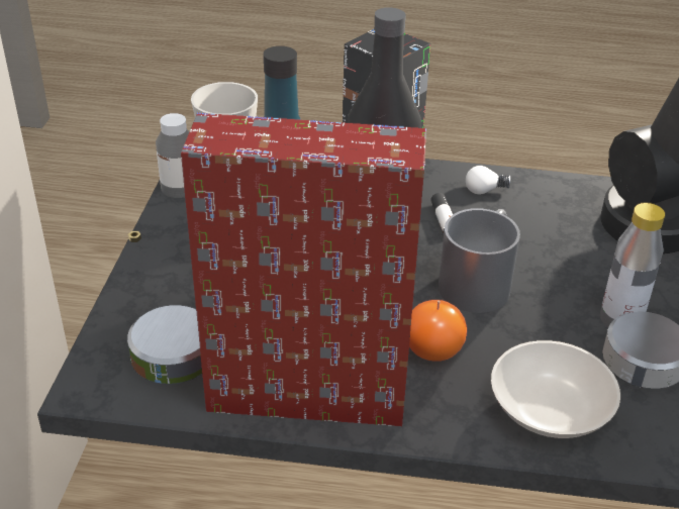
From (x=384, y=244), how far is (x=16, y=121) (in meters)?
0.764

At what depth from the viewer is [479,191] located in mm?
1214

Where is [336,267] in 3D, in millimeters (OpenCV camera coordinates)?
(-2, 10, 811)

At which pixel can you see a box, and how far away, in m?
[303,264], 0.813 m

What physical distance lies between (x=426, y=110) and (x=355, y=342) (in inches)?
76.58

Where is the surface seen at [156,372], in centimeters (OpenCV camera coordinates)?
(-17.7, 11.4, 95.1)

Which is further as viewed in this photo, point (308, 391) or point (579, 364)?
point (579, 364)

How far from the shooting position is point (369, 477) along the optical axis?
1.728 m

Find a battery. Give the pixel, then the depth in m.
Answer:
(441, 208), 1.175 m

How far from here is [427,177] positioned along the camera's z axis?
49.54 inches

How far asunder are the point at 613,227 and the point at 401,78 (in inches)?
13.81

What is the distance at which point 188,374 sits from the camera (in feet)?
3.145

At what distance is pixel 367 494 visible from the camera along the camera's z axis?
1.699 meters

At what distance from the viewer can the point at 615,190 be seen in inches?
46.54

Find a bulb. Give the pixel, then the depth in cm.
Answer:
[485, 180], 120.7 cm

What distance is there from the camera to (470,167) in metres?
1.279

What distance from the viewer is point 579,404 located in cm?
94.7

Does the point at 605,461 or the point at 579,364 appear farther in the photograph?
the point at 579,364

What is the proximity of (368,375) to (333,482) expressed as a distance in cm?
88.2

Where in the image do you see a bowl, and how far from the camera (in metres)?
(555,389), 0.962 metres
